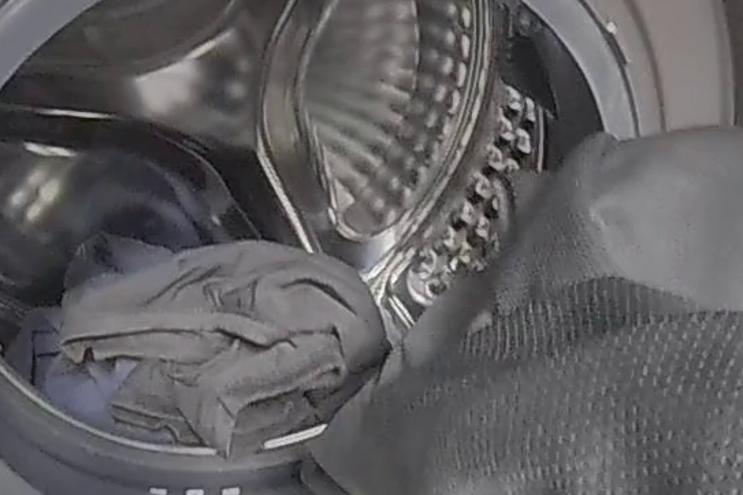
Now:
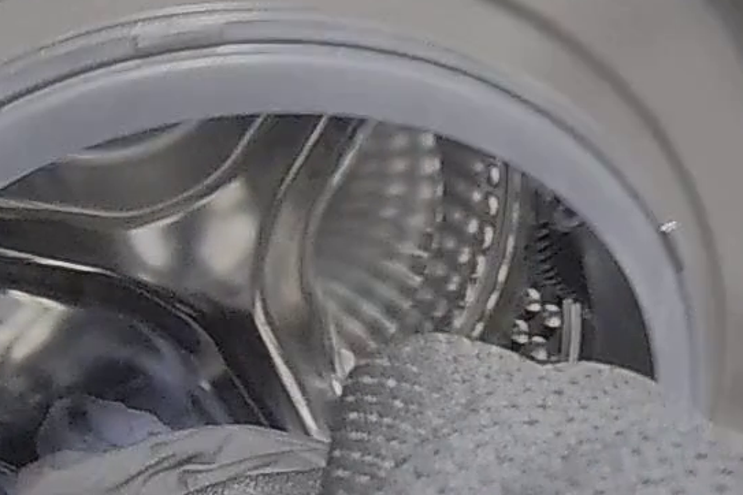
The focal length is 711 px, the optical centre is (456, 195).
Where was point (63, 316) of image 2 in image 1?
[78, 167]
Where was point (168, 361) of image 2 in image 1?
[180, 199]
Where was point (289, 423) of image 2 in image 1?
[291, 242]
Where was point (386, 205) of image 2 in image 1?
[365, 49]
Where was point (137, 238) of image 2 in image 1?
[142, 87]
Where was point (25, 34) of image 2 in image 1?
out of view
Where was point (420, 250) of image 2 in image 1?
[400, 87]
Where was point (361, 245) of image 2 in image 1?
[345, 90]
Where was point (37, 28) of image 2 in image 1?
out of view
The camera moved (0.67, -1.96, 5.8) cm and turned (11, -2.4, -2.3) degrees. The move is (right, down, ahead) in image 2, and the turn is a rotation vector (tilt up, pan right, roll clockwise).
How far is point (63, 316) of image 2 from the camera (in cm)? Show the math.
In image 1: (78, 167)
Lens distortion: too large to triangulate
Depth ≈ 44.9 cm
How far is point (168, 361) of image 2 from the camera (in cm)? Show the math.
In image 1: (180, 199)
Lens distortion: too large to triangulate
Depth ≈ 47.7 cm
